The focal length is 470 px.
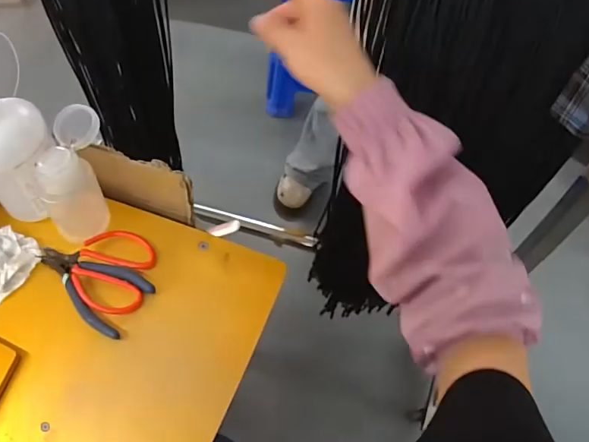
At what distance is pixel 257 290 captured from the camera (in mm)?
424

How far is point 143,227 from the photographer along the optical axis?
0.46 meters

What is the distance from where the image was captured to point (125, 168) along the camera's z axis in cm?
42.3

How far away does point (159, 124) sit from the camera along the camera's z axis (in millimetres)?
830

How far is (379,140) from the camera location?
0.31m

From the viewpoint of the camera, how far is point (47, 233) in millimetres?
434

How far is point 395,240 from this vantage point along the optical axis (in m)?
0.30

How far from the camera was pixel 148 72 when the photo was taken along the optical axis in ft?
2.51

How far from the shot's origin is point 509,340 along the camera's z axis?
32.5cm
